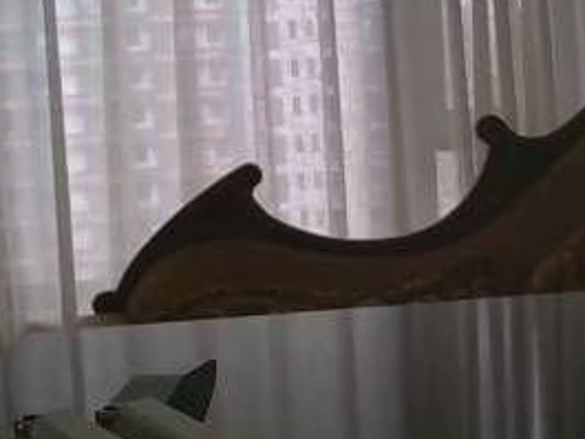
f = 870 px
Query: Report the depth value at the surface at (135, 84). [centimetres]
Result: 244.6 cm
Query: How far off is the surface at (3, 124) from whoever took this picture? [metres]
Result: 2.447 m
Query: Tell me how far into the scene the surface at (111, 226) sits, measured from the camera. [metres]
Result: 2.475 m
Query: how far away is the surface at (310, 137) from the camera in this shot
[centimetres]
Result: 247.2 cm
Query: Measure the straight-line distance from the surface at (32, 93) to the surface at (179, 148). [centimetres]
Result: 42.6 cm
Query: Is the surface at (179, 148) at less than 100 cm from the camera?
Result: no
